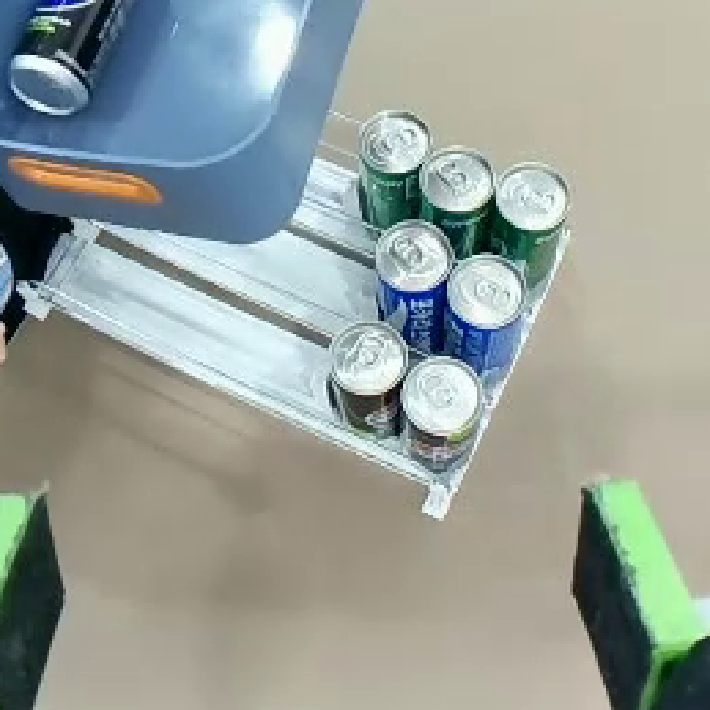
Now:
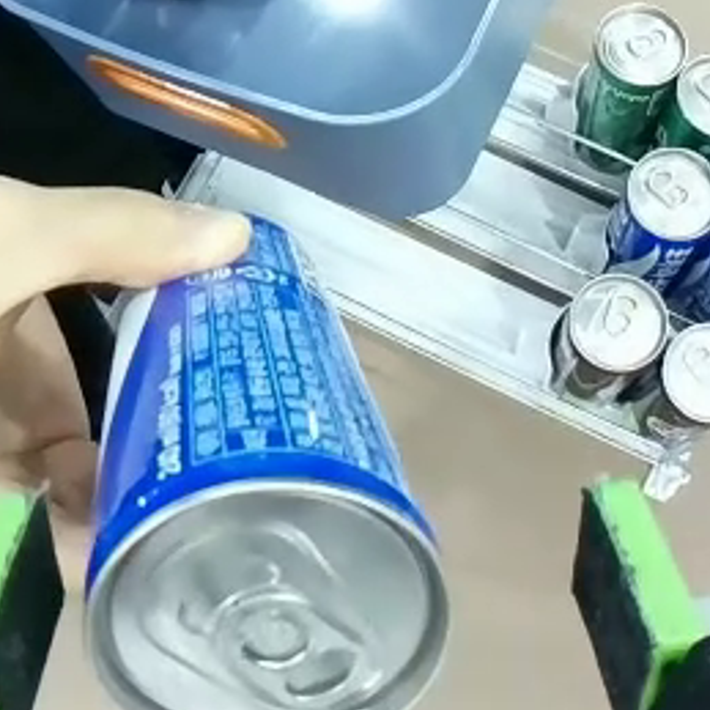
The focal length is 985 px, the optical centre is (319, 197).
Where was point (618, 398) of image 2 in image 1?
[393, 430]
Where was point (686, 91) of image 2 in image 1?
[428, 177]
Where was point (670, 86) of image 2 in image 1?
[415, 173]
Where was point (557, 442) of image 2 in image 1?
[350, 471]
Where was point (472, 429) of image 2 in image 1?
[279, 460]
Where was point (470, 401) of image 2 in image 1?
[277, 438]
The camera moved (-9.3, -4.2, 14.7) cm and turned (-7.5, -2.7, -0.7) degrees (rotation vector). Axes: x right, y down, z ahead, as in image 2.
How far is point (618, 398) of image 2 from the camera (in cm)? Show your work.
In image 1: (393, 430)
Lens distortion: too large to triangulate
Depth ≈ 55.6 cm
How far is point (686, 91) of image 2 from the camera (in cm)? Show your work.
In image 1: (428, 177)
Lens distortion: too large to triangulate
Depth ≈ 50.7 cm
